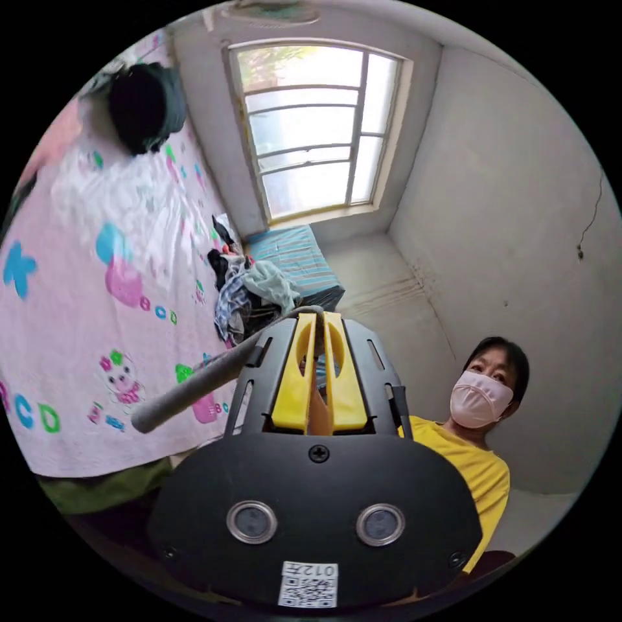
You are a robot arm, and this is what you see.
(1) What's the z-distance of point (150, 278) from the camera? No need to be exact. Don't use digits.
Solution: Forty-two centimetres.
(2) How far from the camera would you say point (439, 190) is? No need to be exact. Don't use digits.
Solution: One hundred sixty-eight centimetres.
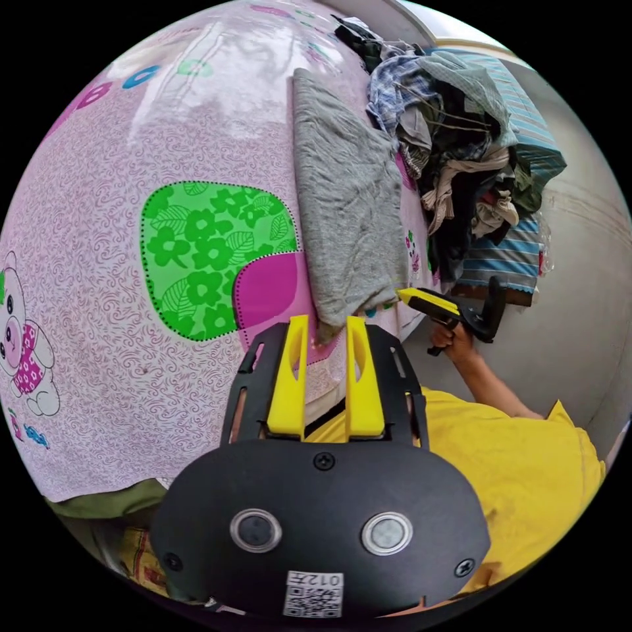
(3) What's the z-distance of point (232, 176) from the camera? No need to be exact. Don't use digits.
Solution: Fourteen centimetres.
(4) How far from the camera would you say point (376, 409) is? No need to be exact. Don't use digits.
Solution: Seven centimetres.
